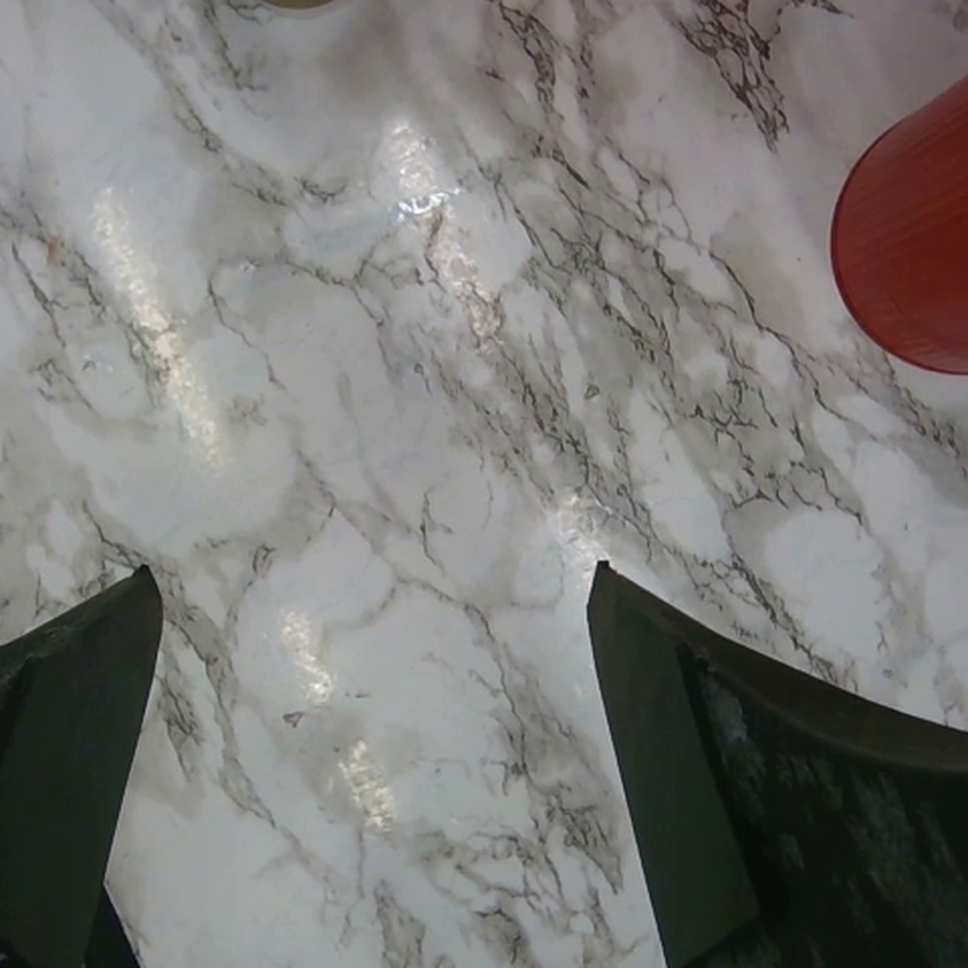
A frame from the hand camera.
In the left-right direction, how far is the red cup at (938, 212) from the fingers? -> 17.4 centimeters to the right.
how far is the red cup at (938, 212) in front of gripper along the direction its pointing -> 14.1 centimeters.
